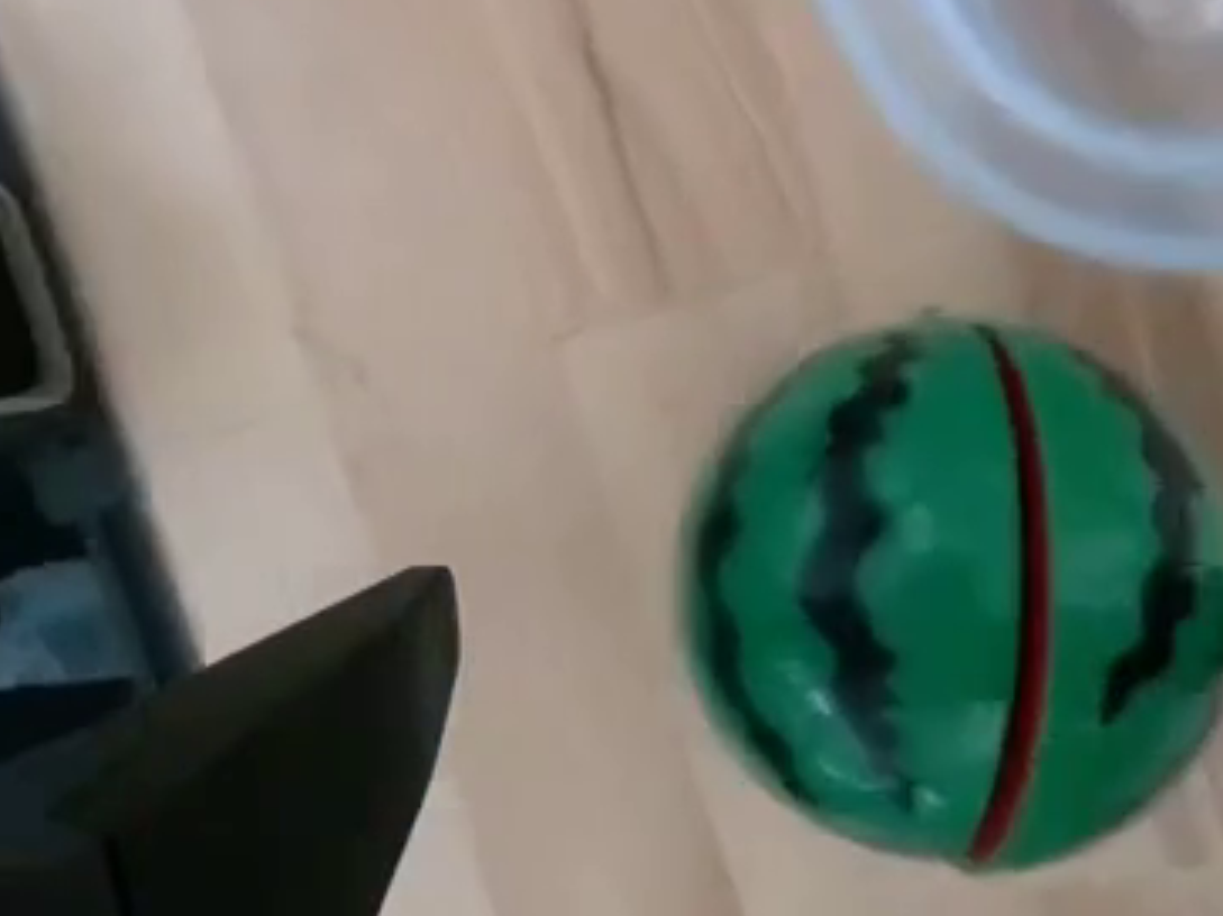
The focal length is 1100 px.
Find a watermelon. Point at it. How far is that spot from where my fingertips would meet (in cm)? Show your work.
Where the fingertips would meet: at (854, 608), depth: about 10.9 cm
Watermelon: at (965, 584), depth: about 9.9 cm
Forward = object depth - fingertip depth = 9.9 - 10.9 = -1.0 cm
Right of the fingertips: about 0.9 cm
Down from the fingertips: about -0.4 cm
Total distance = sqrt(forward^2 + right^2 + down^2) = sqrt((-1.0)^2 + 0.9^2 + (-0.4)^2) = 1.4 cm
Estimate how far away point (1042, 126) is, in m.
0.145
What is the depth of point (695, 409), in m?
0.166
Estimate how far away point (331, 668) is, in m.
0.081
